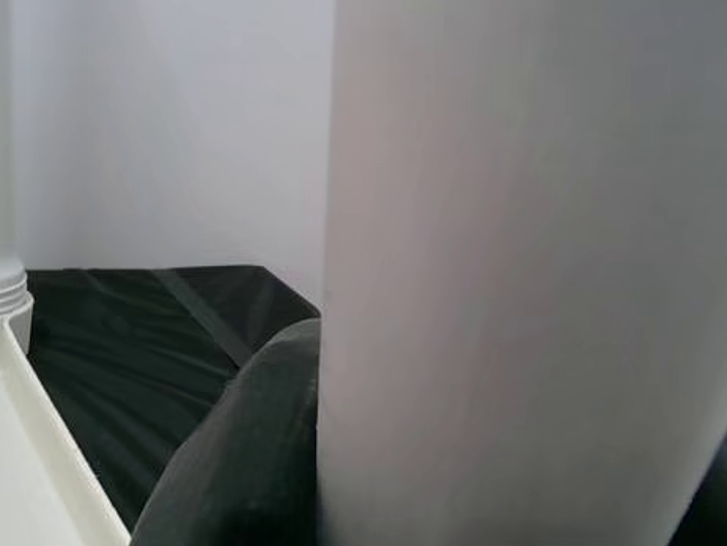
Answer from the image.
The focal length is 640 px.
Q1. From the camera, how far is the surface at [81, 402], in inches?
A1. 14.9 in

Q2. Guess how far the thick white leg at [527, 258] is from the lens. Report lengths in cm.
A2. 5.3 cm

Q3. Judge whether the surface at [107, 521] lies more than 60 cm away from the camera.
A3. no

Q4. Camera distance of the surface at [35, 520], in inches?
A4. 11.2 in

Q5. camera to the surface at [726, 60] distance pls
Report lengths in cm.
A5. 4.5 cm

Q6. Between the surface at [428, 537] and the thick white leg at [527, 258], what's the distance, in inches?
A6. 1.0 in

